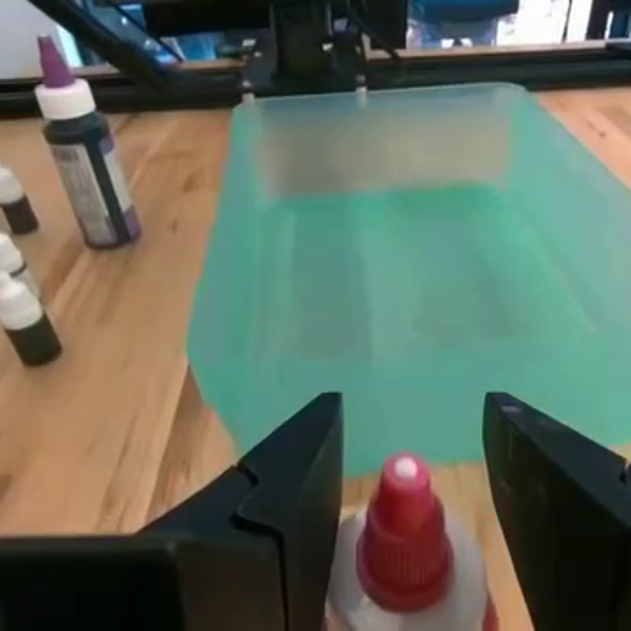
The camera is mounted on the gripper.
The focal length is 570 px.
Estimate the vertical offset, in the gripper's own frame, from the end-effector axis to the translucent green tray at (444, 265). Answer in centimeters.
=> Down by 3.1 centimeters.
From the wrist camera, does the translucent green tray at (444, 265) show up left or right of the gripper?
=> Right.
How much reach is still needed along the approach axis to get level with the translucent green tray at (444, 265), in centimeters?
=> 22.1 centimeters.
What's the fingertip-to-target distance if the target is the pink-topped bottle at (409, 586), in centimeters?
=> 3.4 centimeters.
